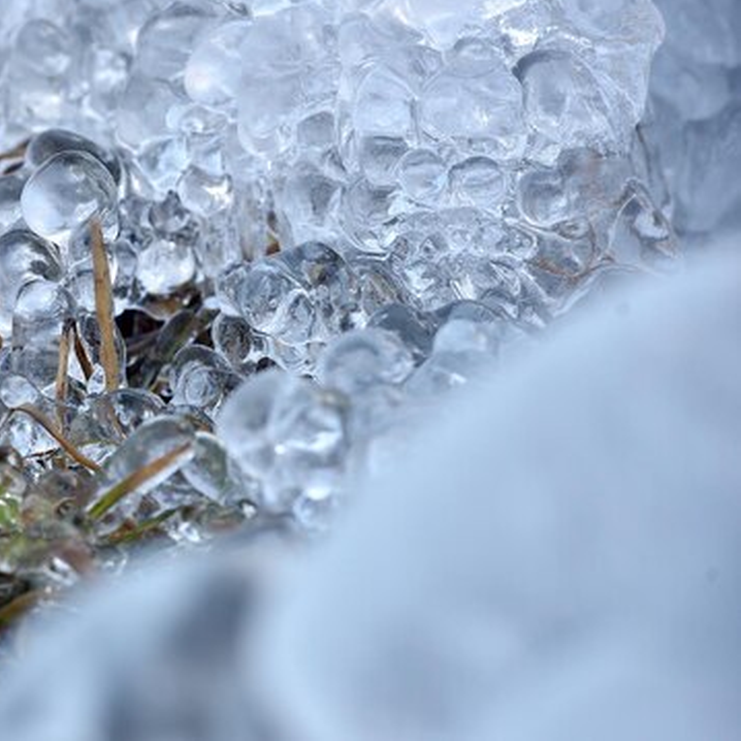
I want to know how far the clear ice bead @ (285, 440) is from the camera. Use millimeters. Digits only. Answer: 460
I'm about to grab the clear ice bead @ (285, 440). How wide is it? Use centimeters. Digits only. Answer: 2.0
